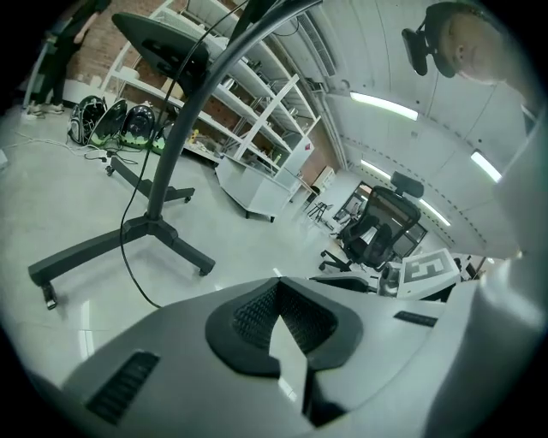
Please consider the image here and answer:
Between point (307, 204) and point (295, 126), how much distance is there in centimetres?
330.1

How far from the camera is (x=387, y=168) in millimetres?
3284

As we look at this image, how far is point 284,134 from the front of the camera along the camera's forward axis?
2664mm

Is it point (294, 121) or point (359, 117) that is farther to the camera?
point (359, 117)

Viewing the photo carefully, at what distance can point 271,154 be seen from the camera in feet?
8.944

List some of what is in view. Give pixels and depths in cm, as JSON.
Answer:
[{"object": "stand", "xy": [163, 184], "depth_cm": 31.7}]

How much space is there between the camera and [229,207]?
3.732 ft

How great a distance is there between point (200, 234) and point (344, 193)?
5949 millimetres

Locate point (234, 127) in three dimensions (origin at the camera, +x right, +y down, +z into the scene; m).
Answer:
(-0.806, -1.631, 2.017)

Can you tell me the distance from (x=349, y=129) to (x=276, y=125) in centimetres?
240.1

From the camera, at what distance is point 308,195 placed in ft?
14.181

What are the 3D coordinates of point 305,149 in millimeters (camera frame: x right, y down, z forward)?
(603, -1499, 2670)

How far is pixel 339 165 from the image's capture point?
5.421m

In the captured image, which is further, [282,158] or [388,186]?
[388,186]

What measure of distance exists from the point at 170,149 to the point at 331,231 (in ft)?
17.800

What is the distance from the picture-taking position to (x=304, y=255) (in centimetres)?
129.4

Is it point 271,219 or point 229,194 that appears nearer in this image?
point 229,194

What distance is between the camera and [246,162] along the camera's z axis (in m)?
2.532
